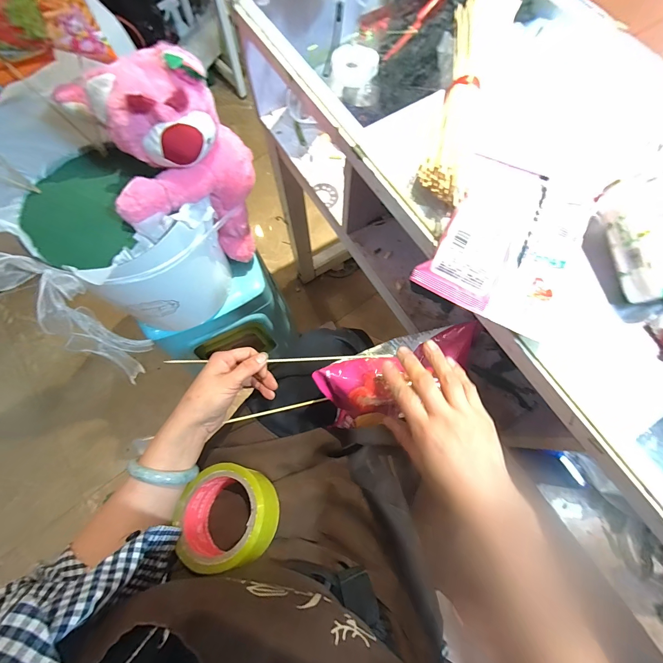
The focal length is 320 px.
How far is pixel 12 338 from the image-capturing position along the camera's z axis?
1.07 meters

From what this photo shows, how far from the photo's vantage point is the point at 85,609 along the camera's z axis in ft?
0.62

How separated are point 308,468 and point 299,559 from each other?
0.315ft

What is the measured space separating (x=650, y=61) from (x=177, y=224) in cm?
65.1

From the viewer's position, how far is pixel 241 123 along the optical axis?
1.40 meters

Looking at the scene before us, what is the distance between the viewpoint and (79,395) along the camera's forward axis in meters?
1.02

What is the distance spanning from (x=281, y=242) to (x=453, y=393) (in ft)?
3.38

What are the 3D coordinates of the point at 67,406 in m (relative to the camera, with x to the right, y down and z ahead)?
(-0.843, 0.238, 1.013)

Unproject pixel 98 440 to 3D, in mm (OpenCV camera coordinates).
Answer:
(-740, 346, 1007)

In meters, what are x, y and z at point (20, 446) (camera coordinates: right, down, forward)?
(-0.972, 0.359, 0.989)

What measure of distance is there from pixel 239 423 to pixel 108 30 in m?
0.57

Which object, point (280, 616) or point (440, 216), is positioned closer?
point (280, 616)

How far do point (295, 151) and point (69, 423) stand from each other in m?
1.07

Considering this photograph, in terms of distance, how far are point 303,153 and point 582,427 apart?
565 mm

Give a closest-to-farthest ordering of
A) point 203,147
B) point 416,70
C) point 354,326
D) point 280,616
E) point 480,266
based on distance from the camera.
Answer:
point 280,616
point 480,266
point 203,147
point 416,70
point 354,326

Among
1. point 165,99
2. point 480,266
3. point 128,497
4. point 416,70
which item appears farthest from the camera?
point 416,70

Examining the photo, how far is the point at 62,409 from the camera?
1018 millimetres

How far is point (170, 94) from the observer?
362 millimetres

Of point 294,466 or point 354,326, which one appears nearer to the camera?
point 294,466

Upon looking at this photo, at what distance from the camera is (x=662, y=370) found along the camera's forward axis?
0.28m

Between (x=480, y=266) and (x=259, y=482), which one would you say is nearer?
(x=480, y=266)

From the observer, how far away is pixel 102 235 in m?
0.51

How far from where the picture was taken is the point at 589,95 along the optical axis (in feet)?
1.30
